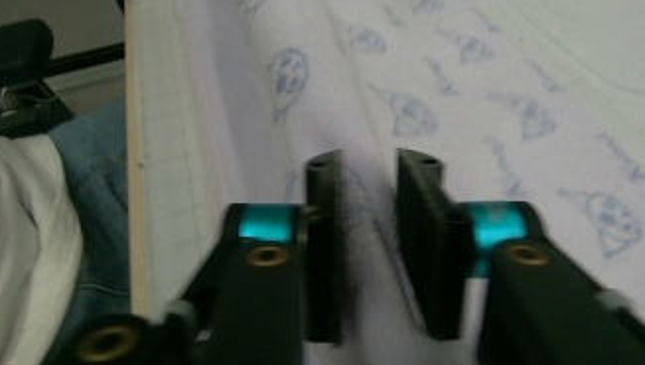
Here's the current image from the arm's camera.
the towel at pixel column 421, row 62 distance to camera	25.1cm.
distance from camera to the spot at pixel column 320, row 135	16.8cm.
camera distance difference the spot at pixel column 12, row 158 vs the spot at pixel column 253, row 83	7.2cm.
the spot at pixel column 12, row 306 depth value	26.3cm.
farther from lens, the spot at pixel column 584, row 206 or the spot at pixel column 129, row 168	The spot at pixel column 129, row 168.
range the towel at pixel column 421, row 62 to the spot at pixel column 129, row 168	18.1cm.
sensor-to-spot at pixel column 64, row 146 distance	38.3cm.
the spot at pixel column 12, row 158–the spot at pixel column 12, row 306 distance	13.9cm.
